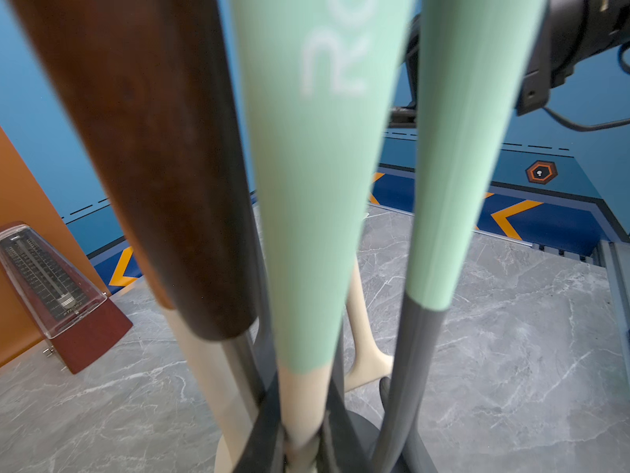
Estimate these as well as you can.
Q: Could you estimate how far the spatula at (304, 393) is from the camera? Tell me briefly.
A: The camera is separated from the spatula at (304, 393) by 0.063 m.
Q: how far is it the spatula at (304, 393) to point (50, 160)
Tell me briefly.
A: The actual distance between the spatula at (304, 393) and point (50, 160) is close to 0.548 m.
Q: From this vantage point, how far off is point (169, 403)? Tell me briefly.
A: The camera sees point (169, 403) at a depth of 0.335 m.
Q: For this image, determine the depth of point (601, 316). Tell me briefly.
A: Along the camera's viewing axis, point (601, 316) is 0.398 m out.
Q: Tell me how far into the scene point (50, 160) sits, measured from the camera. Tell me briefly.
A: The estimated depth of point (50, 160) from the camera is 0.393 m.
